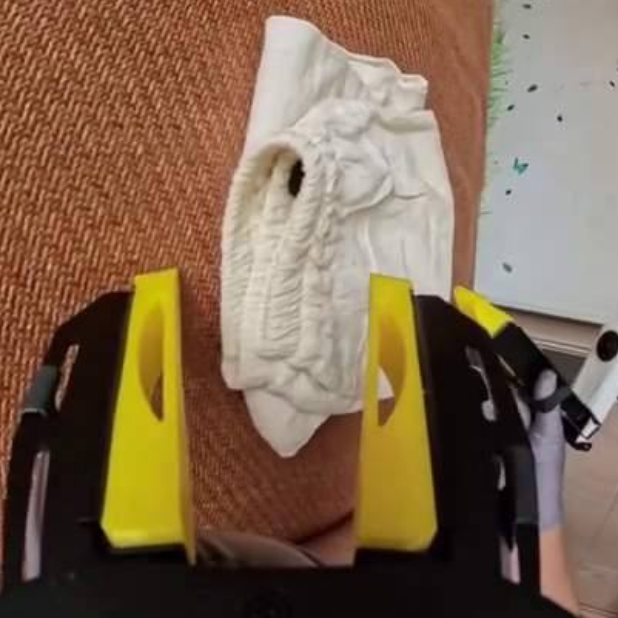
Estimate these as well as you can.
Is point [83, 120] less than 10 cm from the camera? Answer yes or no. No
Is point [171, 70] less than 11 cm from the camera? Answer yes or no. No
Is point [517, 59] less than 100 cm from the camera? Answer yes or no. No
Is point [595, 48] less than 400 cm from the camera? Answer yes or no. Yes
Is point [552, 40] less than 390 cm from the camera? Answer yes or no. Yes
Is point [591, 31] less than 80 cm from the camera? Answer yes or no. No
